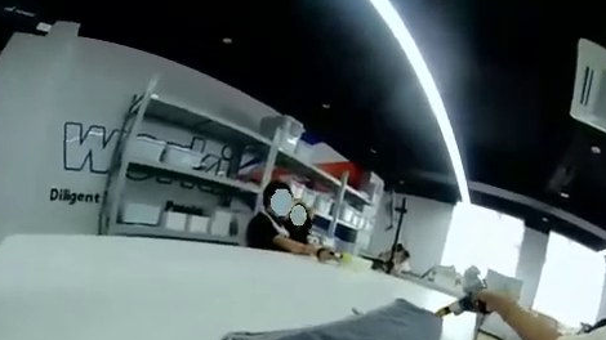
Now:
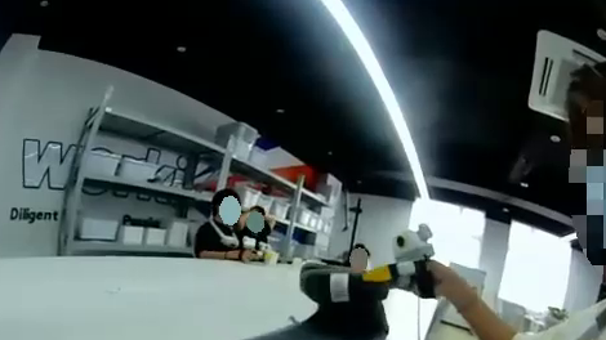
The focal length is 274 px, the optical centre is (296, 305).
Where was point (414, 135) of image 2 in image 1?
[458, 139]
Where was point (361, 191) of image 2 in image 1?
[404, 191]
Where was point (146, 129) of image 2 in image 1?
[192, 117]
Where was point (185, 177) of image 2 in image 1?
[229, 167]
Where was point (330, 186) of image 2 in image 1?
[373, 184]
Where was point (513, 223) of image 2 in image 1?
[551, 233]
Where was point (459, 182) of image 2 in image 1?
[500, 188]
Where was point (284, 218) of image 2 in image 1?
[327, 213]
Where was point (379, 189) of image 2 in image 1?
[422, 191]
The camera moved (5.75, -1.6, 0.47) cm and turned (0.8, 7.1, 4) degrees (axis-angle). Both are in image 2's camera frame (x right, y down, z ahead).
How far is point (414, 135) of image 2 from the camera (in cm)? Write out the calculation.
Match in image 1: (458, 139)
Lens distortion: too large to triangulate
Depth by eye ~ 329.0 cm
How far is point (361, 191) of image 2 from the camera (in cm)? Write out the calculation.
Match in image 1: (404, 191)
Lens distortion: too large to triangulate
Depth by eye ~ 628.3 cm
